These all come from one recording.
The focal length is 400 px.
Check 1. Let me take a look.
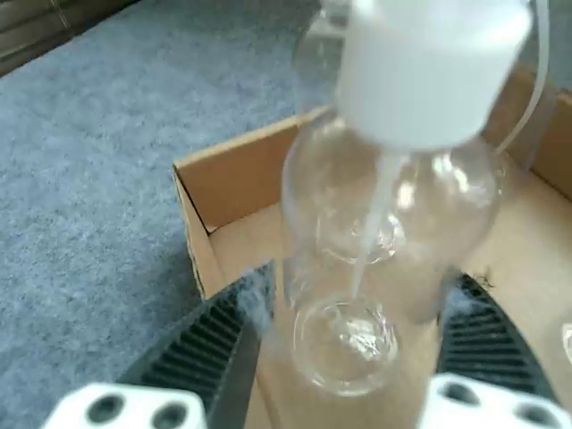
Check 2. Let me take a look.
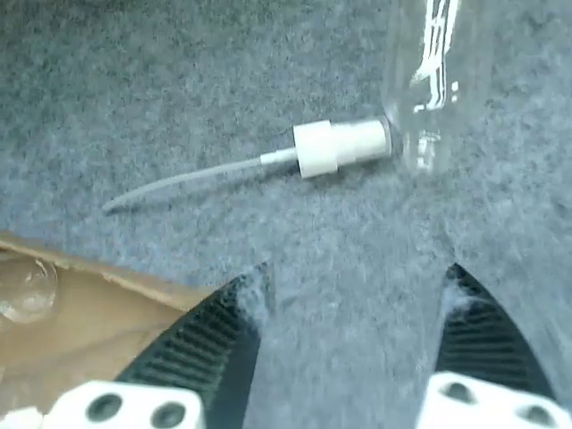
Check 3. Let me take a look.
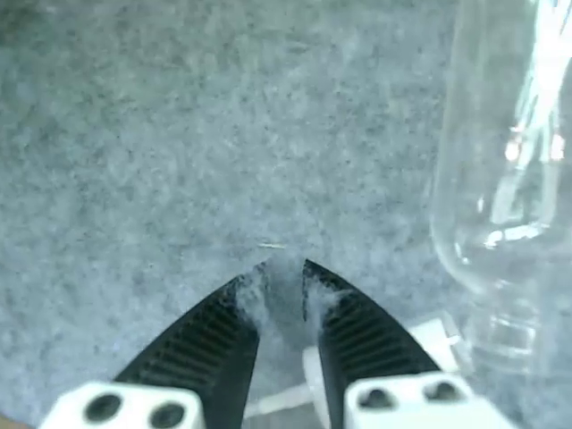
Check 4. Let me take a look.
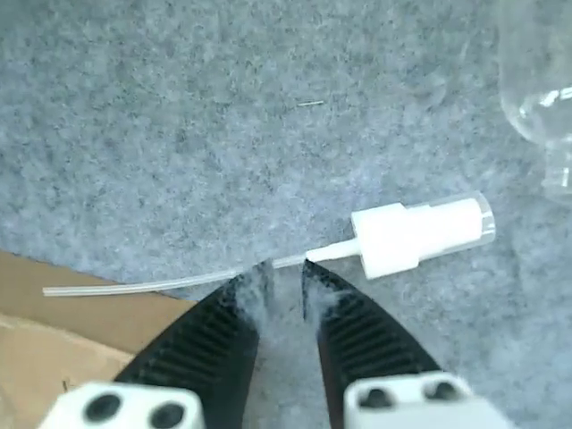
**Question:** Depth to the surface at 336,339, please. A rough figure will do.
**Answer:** The surface at 336,339 sits about 91 mm away.

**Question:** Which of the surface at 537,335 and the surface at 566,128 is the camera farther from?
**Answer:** It would be the surface at 537,335.

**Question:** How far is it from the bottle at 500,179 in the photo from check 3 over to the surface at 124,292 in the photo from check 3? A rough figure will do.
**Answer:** roughly 120 mm

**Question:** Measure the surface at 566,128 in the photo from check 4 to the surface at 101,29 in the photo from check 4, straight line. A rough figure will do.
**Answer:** Straight line: 151 mm.

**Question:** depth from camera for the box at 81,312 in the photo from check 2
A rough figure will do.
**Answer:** The depth is 210 mm.

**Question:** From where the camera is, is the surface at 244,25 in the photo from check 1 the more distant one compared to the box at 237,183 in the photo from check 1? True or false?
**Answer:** true

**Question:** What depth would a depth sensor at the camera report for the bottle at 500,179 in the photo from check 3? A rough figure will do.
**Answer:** Roughly 112 mm.

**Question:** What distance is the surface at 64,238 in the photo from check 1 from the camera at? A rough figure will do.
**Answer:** About 207 mm from the camera.

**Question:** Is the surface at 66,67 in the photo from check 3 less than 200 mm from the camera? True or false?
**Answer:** true

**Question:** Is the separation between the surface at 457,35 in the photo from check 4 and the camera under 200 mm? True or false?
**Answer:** true

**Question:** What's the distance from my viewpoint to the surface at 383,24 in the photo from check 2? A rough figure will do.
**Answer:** The surface at 383,24 in the photo from check 2 sits about 190 mm away.

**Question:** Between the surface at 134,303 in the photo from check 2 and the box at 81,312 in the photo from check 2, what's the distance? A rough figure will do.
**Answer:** My estimate is 31 mm.

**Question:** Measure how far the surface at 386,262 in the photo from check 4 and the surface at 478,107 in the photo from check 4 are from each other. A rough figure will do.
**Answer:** It comes to 57 mm.

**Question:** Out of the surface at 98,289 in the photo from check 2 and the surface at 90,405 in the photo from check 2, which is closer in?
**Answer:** That's the surface at 90,405 in the photo from check 2.

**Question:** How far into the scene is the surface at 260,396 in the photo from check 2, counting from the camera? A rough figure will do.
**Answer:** Close to 192 mm.

